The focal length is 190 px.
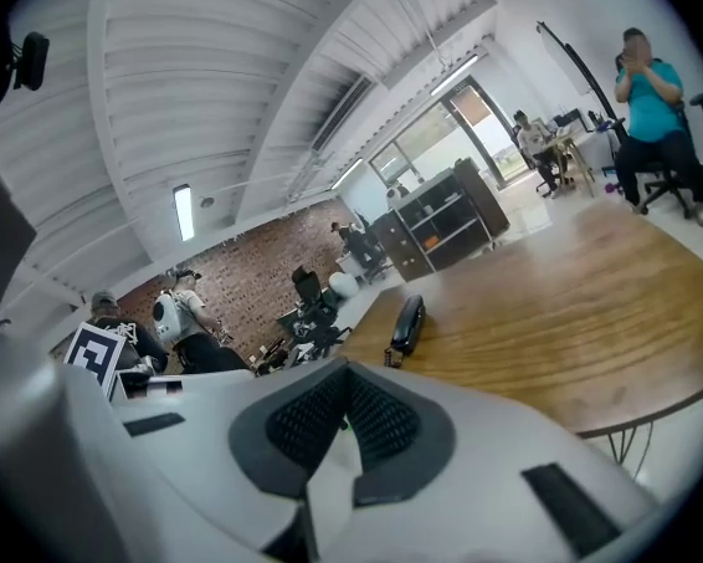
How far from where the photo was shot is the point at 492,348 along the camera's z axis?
270 mm

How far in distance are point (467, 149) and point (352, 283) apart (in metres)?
3.649

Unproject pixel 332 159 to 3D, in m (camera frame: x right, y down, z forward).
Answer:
(-0.347, -2.235, 3.002)

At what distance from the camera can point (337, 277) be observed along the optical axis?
3.638 metres

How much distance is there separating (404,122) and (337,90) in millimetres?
2323

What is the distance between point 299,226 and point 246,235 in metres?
1.204

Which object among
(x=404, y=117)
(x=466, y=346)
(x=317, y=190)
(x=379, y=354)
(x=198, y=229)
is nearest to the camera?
(x=466, y=346)

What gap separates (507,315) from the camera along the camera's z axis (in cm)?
29.8

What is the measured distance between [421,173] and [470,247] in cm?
291.5

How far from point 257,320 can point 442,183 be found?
123.14 inches

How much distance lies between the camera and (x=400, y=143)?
3.590 meters

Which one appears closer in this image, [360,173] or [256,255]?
[256,255]

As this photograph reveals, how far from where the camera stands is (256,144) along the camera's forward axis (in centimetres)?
167.2

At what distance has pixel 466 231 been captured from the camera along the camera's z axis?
1.687 meters

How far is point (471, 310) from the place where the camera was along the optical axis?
0.384 meters

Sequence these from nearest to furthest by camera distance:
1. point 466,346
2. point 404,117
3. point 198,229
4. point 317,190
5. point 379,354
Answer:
point 466,346, point 379,354, point 198,229, point 404,117, point 317,190

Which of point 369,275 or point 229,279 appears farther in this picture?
point 369,275

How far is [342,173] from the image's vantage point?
14.029 ft

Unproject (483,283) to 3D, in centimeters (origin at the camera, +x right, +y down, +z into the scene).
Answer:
(33.6, 1.2, 42.1)

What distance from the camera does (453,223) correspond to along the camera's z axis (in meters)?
1.769

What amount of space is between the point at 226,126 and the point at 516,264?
2368 mm

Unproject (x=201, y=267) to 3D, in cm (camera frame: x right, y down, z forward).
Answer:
(-232.8, -17.2, 242.6)

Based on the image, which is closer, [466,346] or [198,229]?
[466,346]
